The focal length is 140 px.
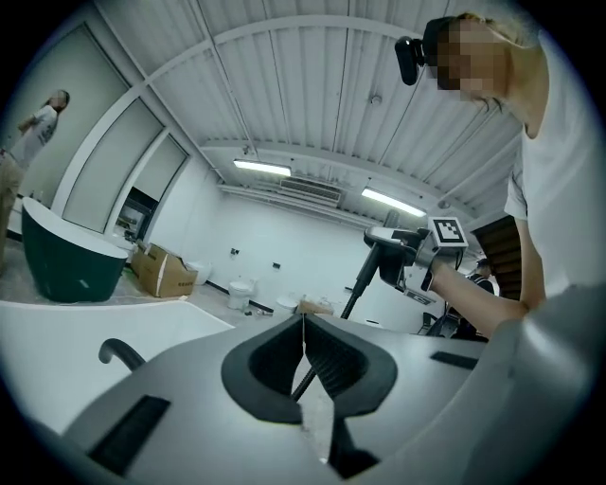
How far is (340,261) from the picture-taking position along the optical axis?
3248mm

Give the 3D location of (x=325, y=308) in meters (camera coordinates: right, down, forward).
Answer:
(0.386, 1.092, 2.254)

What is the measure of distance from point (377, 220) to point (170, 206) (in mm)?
4815

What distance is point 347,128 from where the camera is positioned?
1534 mm

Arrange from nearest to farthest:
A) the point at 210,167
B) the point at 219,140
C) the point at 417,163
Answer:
the point at 417,163 < the point at 219,140 < the point at 210,167

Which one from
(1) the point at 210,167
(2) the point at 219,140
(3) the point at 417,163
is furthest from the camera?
(1) the point at 210,167

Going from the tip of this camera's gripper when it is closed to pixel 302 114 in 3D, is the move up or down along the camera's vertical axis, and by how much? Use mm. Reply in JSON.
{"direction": "up", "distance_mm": 1756}

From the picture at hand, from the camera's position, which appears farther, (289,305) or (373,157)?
(289,305)

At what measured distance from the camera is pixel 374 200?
2.763 metres

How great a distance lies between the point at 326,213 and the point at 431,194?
2.092 metres

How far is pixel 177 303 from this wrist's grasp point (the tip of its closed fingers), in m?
1.128

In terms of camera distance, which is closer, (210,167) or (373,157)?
(373,157)

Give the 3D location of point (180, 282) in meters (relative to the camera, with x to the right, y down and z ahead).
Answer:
(-1.977, 0.647, 1.875)

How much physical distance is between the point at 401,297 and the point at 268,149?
4.214m

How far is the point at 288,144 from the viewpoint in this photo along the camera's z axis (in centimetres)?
208.9

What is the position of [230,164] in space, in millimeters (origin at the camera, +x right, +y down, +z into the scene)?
(-1667, -1840, 2899)

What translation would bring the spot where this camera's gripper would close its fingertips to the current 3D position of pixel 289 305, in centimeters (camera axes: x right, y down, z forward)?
(-22.5, 100.7, 219.9)

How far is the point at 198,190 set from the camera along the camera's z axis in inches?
114.31

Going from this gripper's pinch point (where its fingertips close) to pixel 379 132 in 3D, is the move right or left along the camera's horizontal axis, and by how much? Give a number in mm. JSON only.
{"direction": "right", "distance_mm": 966}

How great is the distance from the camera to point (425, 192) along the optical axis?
1763 millimetres

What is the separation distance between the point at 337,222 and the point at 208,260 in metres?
3.469

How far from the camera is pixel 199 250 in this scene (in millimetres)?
3418

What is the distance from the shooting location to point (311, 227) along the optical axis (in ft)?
11.306

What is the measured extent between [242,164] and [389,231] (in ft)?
9.443

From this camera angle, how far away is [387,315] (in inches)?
114.69

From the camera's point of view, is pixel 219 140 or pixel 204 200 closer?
pixel 219 140

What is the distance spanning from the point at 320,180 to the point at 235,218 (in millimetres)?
2406
